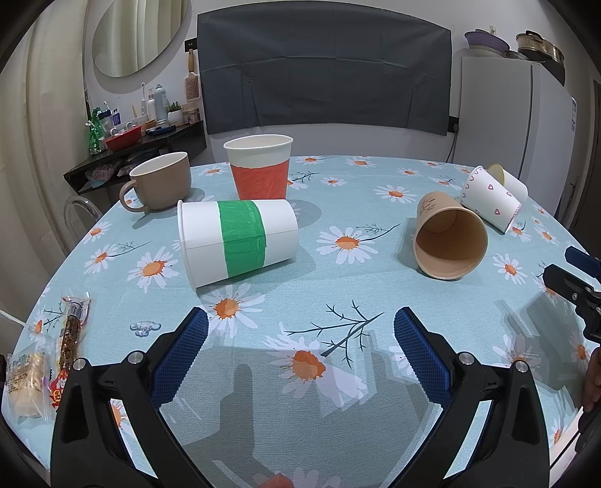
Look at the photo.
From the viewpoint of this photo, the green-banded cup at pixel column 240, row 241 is 0.163 metres away.
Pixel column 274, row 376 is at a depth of 0.128 metres.
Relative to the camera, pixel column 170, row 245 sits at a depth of 0.238 metres.
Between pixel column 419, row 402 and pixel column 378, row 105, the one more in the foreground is pixel column 419, row 402.
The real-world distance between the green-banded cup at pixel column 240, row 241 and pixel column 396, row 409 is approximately 0.154 metres.
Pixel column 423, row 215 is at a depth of 0.185 metres.
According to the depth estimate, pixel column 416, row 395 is 0.108 metres from the camera.
